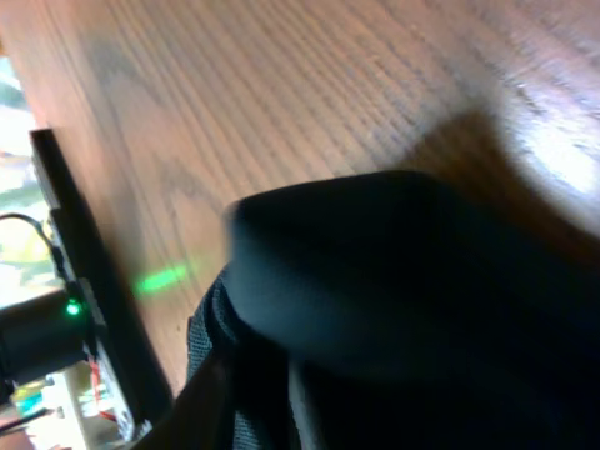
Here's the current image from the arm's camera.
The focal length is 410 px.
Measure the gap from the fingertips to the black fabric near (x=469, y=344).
4.7 cm
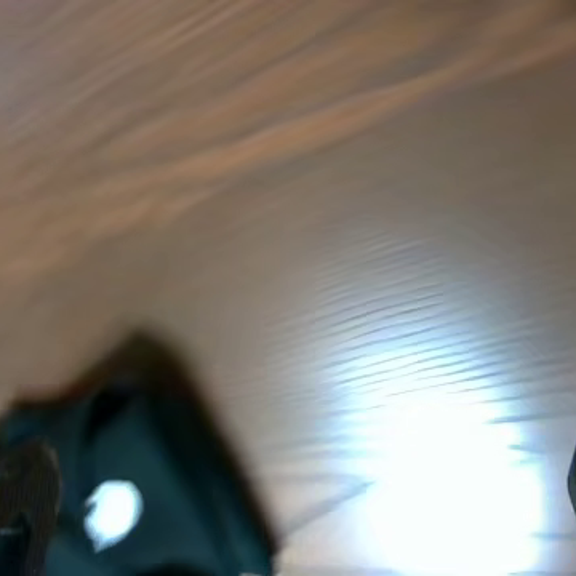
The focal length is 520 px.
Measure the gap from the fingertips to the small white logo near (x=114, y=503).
28.1 cm
